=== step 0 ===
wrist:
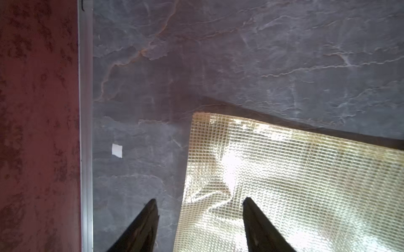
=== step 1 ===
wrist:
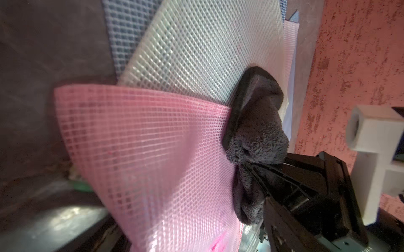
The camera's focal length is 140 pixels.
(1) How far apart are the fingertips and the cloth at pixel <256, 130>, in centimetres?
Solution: 8.2 centimetres
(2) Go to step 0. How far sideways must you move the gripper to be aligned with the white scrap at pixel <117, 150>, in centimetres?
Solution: Left 9.3 centimetres
